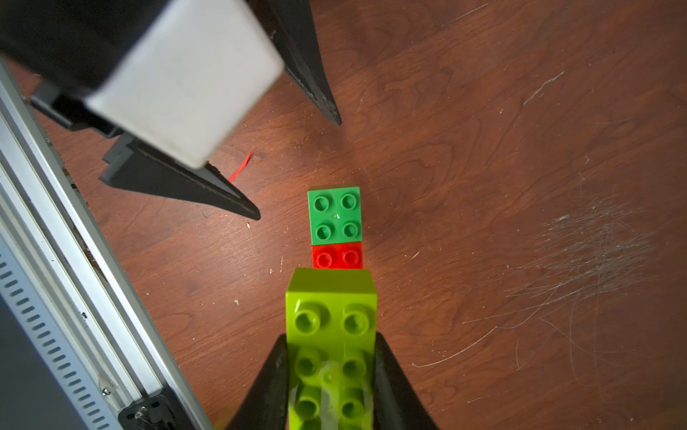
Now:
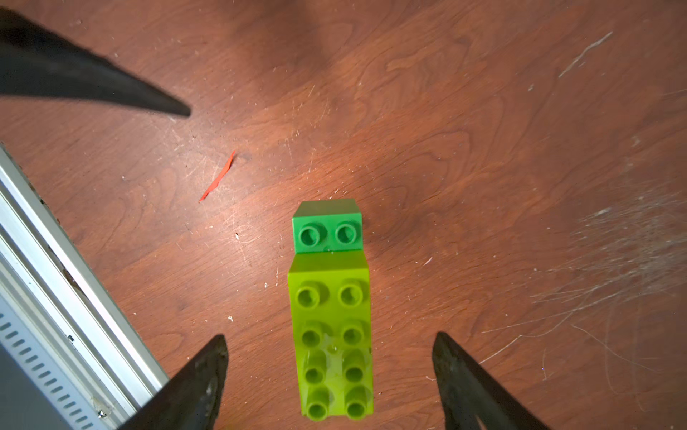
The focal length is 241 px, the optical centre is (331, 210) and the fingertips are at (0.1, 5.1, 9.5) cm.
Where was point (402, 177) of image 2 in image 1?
[394, 179]
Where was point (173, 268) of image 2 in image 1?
[187, 252]
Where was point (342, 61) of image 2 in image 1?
[348, 81]
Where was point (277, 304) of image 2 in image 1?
[280, 289]
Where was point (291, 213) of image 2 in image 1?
[297, 207]
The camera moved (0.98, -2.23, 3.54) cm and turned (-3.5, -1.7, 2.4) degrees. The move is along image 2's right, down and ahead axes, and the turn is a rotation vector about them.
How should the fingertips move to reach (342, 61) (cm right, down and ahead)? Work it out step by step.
Same point in image 1: (348, 81)
Lens distortion: small
Corrected for the turn = (348, 81) rotated by (3.5, 1.7, -2.4) degrees = (350, 60)
Shift in x = 350 - 342 = 8 px, too small to triangulate
Estimated depth ~ 21.5 cm
Right of the camera ~ 1.0 cm
Down from the camera ~ -12.4 cm
From the fingertips = (right, down, depth) - fingertips = (1.0, -12.4, 21.5) - (0.1, 5.1, 9.5) = (0.9, -17.5, 12.0) cm
Would the fingertips close on that exact spot? no
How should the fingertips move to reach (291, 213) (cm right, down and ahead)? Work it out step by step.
Same point in image 1: (297, 207)
Lens distortion: small
Corrected for the turn = (297, 207) rotated by (3.5, 1.7, -2.4) degrees = (304, 194)
Shift in y = 194 - 213 = -19 px
Pixels from centre = 194 - 210 = -16 px
Depth = (focal length * move down - pixels from centre * move ahead) / shift = (241 * (-2.23) - (-16) * 3.54) / (-19) = (-537.43 - (-56.64)) / (-19) = -480.79 / (-19) = 25.3 cm
Right of the camera = (x - centre x) * depth / focal length = (291 - 331) * 25.3 / 241 = -4.2 cm
Down from the camera = (y - centre y) * depth / focal length = (213 - 210) * 25.3 / 241 = 0.3 cm
From the fingertips = (right, down, depth) - fingertips = (-4.2, 0.3, 25.3) - (0.1, 5.1, 9.5) = (-4.3, -4.8, 15.8) cm
Would the fingertips close on that exact spot? no
